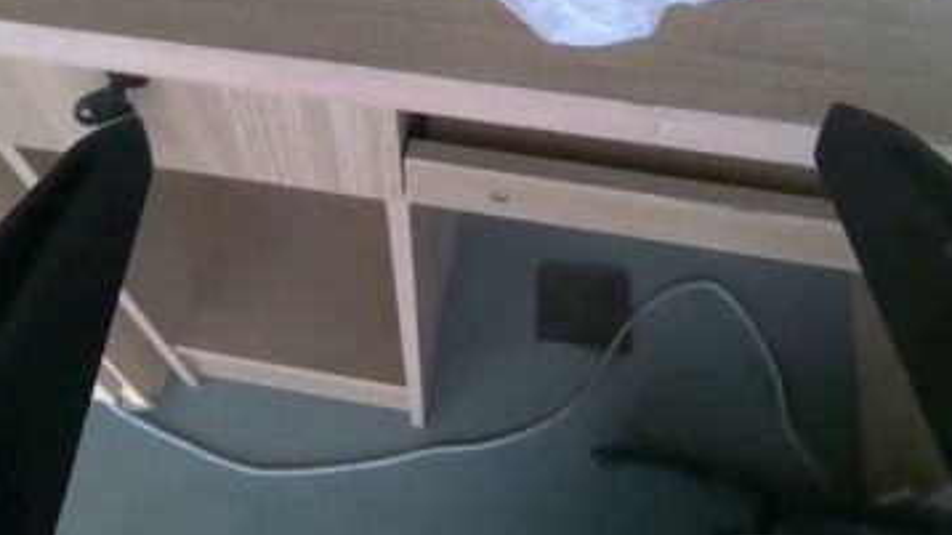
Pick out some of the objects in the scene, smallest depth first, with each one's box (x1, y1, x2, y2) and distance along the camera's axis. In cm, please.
black object: [72, 72, 149, 128], 44.7 cm
black object: [535, 261, 636, 354], 108.2 cm

